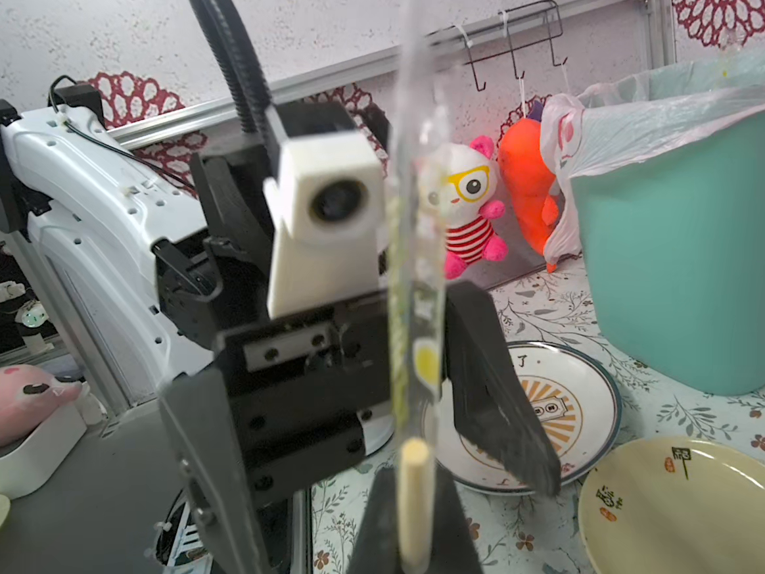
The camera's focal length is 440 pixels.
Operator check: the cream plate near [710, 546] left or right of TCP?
right
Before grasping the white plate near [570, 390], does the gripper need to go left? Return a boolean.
false
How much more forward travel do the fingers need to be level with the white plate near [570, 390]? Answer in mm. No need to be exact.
292mm
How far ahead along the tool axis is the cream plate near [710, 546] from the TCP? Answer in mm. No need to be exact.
125mm
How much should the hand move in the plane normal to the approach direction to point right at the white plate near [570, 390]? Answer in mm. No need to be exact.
right by 162mm and down by 246mm
